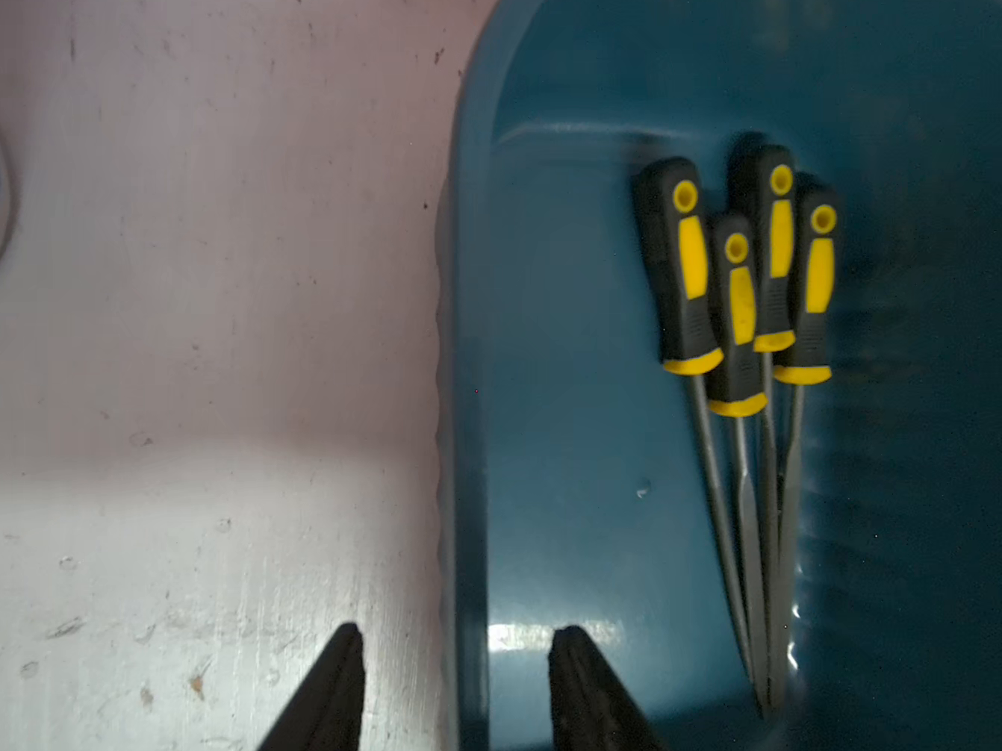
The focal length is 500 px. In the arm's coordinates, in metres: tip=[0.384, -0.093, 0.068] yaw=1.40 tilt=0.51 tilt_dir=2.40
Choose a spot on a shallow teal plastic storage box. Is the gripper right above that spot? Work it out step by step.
Shallow teal plastic storage box: at (949, 164)
Spot straight below the gripper: (456, 655)
Offset right in the image: about 0.149 m
Offset up in the image: about 0.102 m
Image right, in the arm's axes = (cos(yaw), sin(yaw)) = (cos(1.40), sin(1.40)) = (0.170, 0.985)
Image up, in the arm's axes = (-sin(yaw), cos(yaw)) = (-0.985, 0.170)
Move = offset right * image right + offset up * image up = 0.149 * (0.170, 0.985) + 0.102 * (-0.985, 0.170) = (-0.075, 0.164) m
New position = tip + move = (0.384, -0.093) + (-0.075, 0.164) = (0.309, 0.071) m
Length of the move = sqrt((-0.075)^2 + 0.164^2) = 0.180 m
Lined up (within 0.02 m)? 0.180 >= 0.02, so no
